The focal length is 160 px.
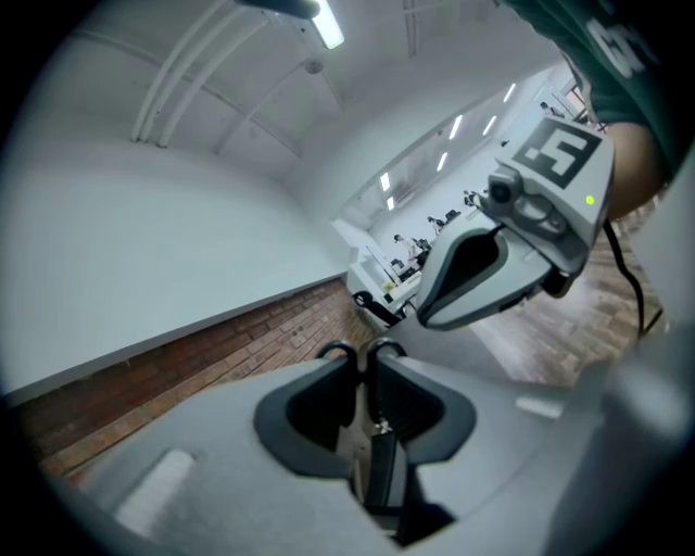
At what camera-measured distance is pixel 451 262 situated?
0.418 feet

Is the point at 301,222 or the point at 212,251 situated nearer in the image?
the point at 212,251

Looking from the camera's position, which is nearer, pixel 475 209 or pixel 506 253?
pixel 506 253

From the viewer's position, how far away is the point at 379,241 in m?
5.939

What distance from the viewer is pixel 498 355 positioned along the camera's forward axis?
406 mm

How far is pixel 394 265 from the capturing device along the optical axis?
17.619 ft

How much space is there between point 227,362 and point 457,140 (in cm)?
716.1

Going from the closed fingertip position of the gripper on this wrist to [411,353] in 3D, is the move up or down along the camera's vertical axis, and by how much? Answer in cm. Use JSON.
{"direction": "down", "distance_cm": 34.6}

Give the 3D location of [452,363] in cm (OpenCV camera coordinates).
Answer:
(35.8, 32.3, 51.3)

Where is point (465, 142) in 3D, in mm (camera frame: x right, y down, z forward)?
(3776, -4598, 4044)

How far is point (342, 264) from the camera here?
201.5cm

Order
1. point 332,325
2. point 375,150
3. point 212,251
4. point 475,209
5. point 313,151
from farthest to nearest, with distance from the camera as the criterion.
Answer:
point 313,151 > point 375,150 > point 332,325 > point 212,251 > point 475,209

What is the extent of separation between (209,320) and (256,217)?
36.36 inches

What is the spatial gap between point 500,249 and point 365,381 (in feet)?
0.473

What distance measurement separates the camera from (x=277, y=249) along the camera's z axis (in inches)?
44.09

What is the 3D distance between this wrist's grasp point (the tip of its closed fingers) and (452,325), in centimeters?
6.7

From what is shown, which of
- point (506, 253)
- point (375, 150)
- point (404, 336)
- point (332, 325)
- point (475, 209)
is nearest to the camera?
point (506, 253)

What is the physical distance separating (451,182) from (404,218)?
218.8 cm

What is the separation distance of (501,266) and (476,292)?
2.8 centimetres

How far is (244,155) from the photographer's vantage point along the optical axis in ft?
4.675

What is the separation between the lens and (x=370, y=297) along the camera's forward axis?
1.498 meters

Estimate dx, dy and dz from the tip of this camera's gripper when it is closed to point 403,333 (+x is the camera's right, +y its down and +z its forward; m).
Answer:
(0.315, 0.335, 0.933)

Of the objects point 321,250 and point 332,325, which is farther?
point 321,250

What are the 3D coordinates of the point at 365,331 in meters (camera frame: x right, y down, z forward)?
(0.106, 0.581, 1.657)

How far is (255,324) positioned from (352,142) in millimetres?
2292

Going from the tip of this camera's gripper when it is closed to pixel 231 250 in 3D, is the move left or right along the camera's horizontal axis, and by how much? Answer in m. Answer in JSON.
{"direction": "left", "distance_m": 0.676}

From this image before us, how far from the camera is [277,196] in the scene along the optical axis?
5.754 ft
